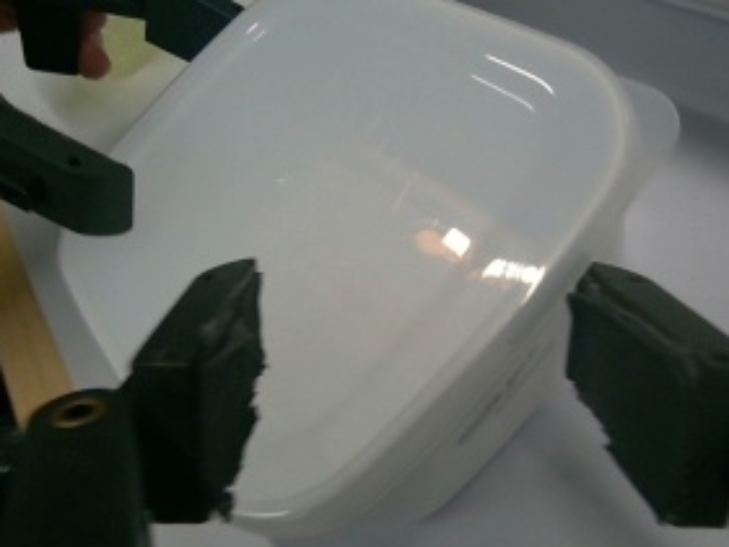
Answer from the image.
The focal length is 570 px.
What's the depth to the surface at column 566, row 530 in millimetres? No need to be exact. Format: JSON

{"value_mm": 132}

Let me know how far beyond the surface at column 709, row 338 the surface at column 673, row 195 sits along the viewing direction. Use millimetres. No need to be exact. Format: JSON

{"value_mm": 85}

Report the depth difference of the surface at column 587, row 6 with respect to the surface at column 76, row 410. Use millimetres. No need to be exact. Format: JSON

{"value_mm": 126}

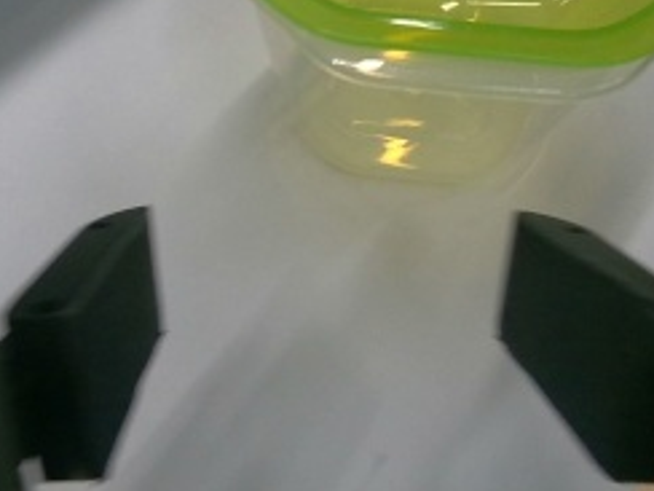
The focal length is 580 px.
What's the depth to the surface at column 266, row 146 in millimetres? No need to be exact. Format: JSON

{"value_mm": 164}

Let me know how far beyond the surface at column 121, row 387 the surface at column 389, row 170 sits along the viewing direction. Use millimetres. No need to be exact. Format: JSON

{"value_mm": 79}

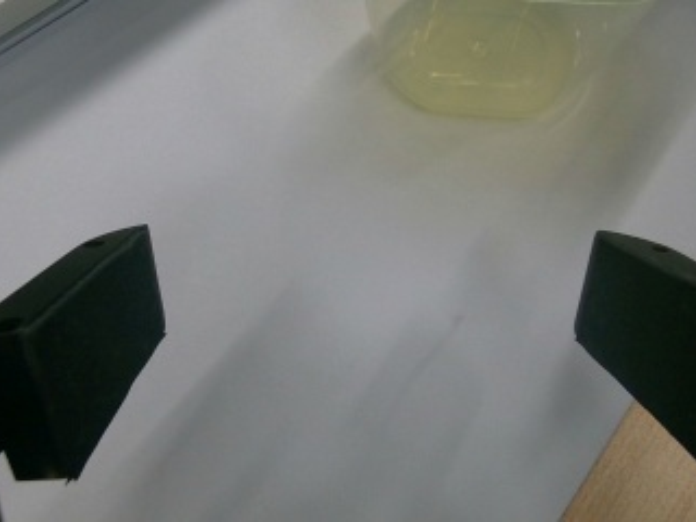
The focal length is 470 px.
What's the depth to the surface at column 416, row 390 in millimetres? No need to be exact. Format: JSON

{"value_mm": 120}

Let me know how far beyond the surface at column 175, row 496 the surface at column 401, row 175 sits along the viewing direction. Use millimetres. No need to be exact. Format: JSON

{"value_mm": 41}

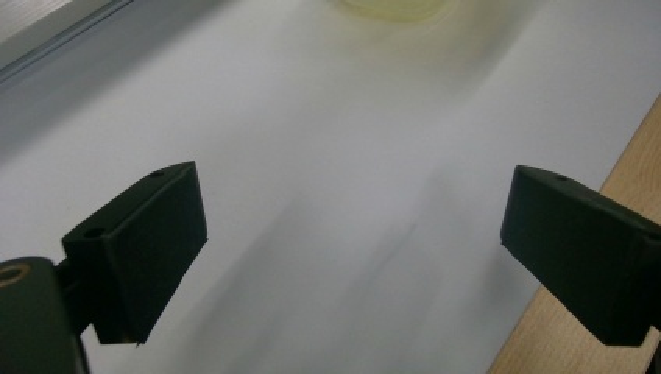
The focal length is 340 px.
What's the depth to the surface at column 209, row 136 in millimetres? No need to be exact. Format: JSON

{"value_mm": 148}

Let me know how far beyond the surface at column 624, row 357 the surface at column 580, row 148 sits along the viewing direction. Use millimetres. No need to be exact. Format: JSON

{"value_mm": 33}

